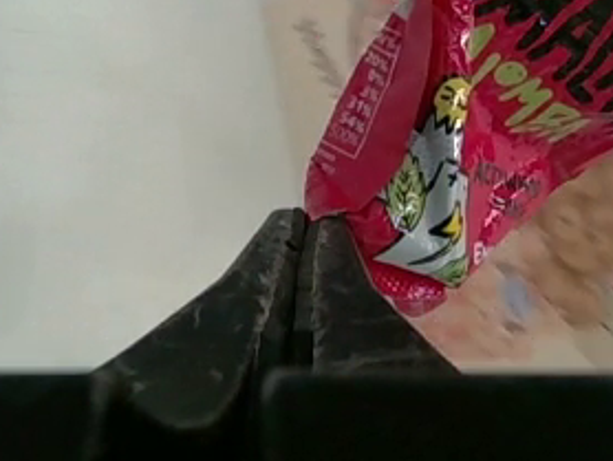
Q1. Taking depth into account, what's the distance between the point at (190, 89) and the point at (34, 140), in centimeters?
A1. 9.4 centimeters

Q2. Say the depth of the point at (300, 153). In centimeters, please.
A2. 43.2 centimeters

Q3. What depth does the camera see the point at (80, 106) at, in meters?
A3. 0.297 meters

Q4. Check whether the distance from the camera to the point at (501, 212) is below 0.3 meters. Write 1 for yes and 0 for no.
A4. 1

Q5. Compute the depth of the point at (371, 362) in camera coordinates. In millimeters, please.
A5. 85 millimeters

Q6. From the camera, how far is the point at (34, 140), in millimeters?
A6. 277 millimeters

